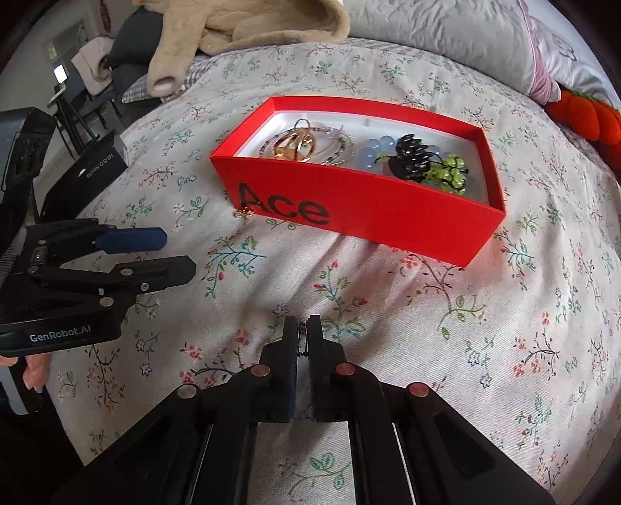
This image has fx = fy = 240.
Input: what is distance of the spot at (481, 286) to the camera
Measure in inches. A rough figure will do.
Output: 5 in or so.
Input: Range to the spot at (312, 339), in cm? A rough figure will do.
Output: It's 10 cm away.
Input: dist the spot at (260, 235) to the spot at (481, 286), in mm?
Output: They're about 157 mm apart.
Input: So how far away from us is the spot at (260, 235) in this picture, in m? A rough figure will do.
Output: Roughly 0.17 m from the viewpoint.
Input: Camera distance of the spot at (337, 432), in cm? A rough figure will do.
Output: That's 9 cm.
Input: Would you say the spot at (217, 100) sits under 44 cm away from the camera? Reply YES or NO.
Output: YES
